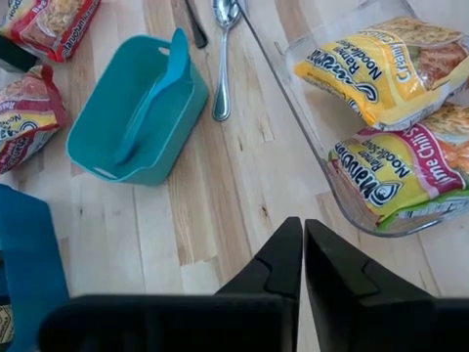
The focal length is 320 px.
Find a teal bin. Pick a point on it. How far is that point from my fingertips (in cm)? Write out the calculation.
Where the fingertips would meet: at (304, 230), depth: about 10.9 cm
Teal bin: at (138, 66), depth: about 36.8 cm
Ahead = object depth - fingertip depth = 36.8 - 10.9 = 25.9 cm
Right of the fingertips: about -16.9 cm
Down from the fingertips: about -14.7 cm
Straight-line distance = sqrt(ahead^2 + right^2 + down^2) = sqrt(25.9^2 + (-16.9)^2 + (-14.7)^2) = 34.2 cm
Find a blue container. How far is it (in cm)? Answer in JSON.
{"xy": [31, 282], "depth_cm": 31.7}
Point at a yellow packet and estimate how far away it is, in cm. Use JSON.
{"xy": [405, 64], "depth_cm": 22.7}
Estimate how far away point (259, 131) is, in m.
0.340
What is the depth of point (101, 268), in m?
0.351
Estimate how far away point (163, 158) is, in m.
0.329
